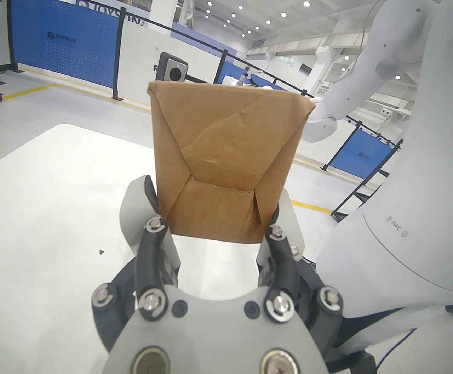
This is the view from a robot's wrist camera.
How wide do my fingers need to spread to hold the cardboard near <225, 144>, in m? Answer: Around 0.073 m, I'd say.
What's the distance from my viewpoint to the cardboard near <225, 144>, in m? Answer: Around 0.086 m.
